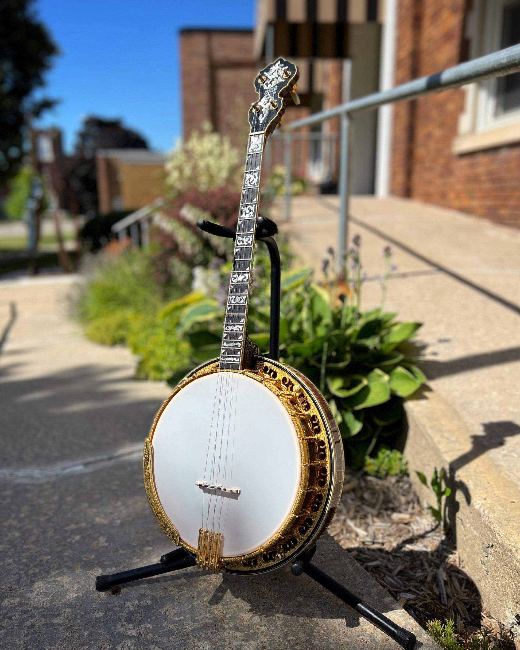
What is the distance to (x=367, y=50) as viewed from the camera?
36.5 feet

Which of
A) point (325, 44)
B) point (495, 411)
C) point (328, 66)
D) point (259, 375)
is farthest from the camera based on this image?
point (328, 66)

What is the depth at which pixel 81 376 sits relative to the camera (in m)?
4.10

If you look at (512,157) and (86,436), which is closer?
(86,436)

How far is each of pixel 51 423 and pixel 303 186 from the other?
8.67 m

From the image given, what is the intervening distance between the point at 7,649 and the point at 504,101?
6.35m

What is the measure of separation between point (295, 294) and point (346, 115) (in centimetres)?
117

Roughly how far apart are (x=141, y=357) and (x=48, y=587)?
321 cm

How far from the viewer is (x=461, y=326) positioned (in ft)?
9.28

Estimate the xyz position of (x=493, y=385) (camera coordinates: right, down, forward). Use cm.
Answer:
(98, 25, 222)

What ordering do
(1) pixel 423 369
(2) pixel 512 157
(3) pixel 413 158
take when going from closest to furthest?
1. (1) pixel 423 369
2. (2) pixel 512 157
3. (3) pixel 413 158

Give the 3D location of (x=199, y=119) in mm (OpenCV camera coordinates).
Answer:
(-2391, -8065, 20812)

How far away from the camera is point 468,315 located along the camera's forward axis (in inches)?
117

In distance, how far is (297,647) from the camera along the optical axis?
4.43ft

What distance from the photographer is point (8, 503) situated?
2076 millimetres

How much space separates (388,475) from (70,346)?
12.9ft

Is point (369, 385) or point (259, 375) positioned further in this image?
point (369, 385)

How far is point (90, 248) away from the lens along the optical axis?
15.4 metres

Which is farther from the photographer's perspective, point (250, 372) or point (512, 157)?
point (512, 157)

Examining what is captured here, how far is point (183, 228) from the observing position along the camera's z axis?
5.51m

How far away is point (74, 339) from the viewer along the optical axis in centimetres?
565

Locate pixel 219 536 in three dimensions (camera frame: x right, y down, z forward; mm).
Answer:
(-107, 555, 1390)

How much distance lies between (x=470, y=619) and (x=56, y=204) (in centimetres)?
1201
